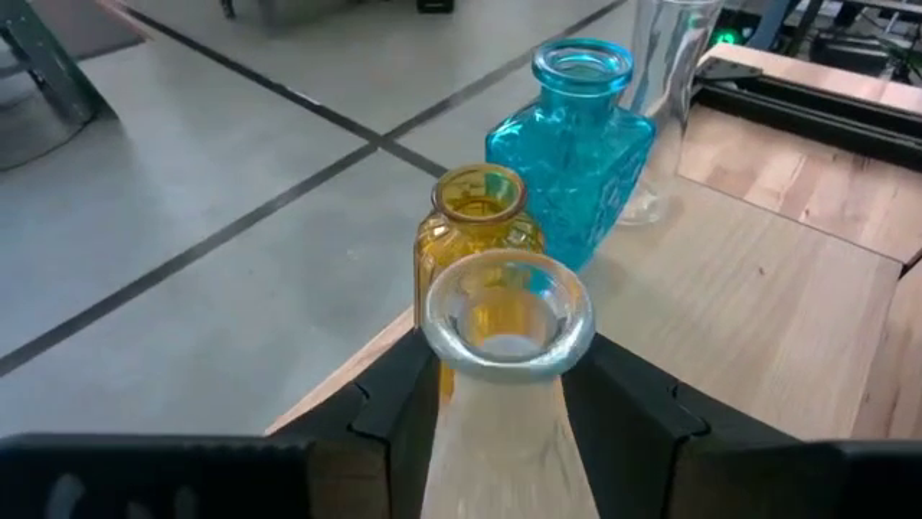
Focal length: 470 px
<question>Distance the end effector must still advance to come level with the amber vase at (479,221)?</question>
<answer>Approximately 6.6 cm.</answer>
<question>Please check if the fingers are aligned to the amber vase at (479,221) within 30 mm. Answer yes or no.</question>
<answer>yes</answer>
